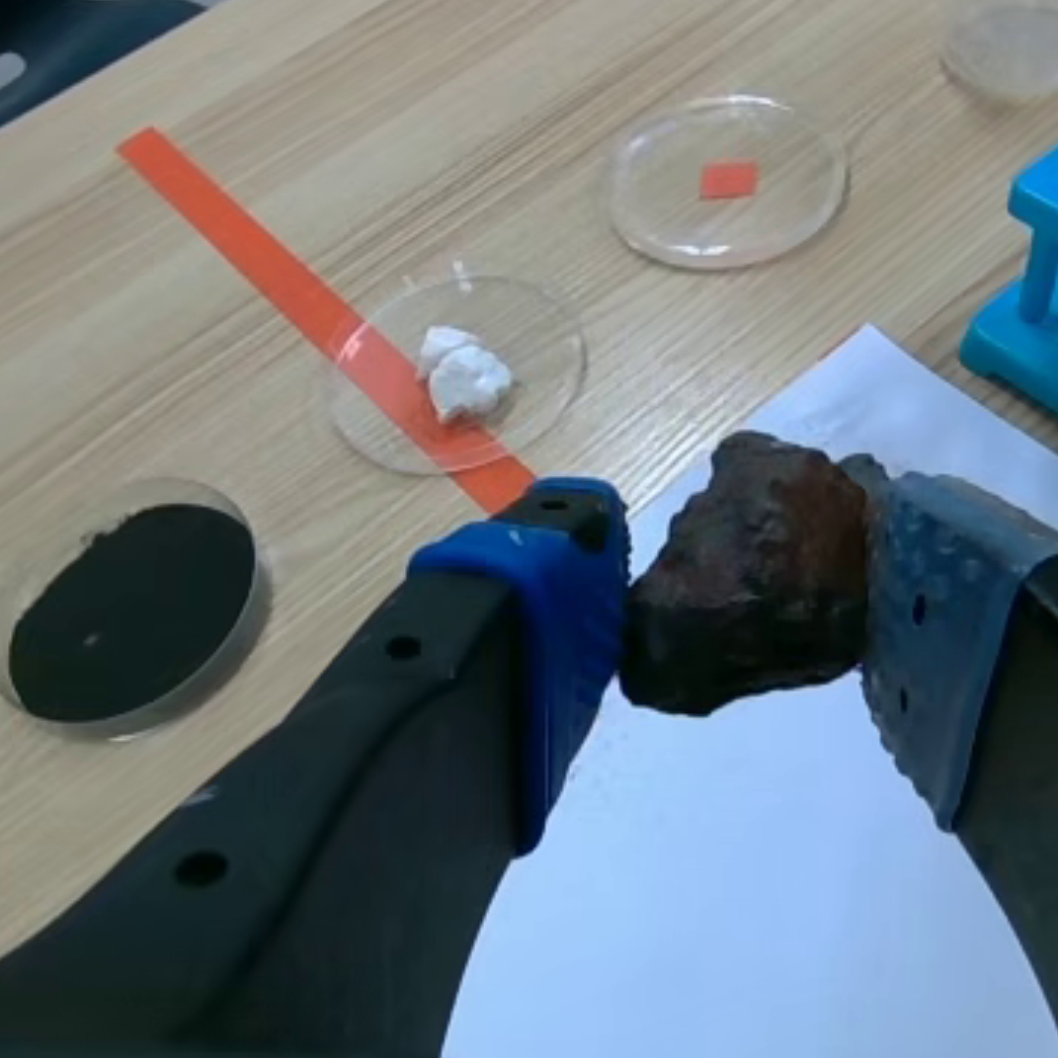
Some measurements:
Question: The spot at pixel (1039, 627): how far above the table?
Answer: Roughly 194 mm

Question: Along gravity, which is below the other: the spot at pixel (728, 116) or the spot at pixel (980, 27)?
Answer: The spot at pixel (728, 116)

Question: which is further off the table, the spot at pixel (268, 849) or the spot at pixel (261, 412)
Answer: The spot at pixel (268, 849)

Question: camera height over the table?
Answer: Roughly 295 mm

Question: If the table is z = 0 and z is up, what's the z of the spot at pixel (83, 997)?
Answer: Roughly 231 mm

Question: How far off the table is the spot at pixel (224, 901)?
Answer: Roughly 226 mm

